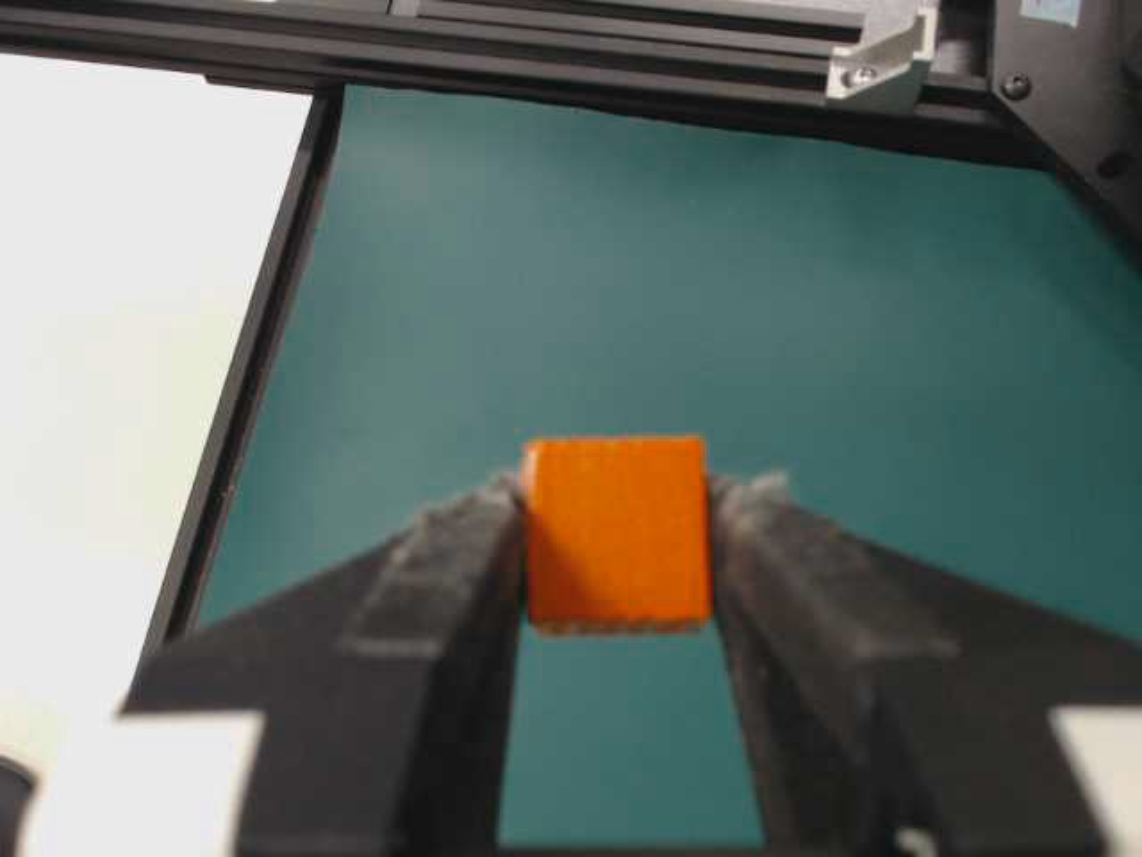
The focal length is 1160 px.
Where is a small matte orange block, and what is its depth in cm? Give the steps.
Location: (616, 504)
Edges: (613, 440), (620, 629)
Size in the image = √((620 - 613)² + (629 - 440)²) = 189 px
Actual size ≈ 2.3 cm
Depth = focal length · actual size / size in the image = 1160 · 2.3 / 189 = 14.1 cm
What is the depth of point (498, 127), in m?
0.385
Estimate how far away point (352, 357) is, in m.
0.358
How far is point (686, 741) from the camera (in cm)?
31.4
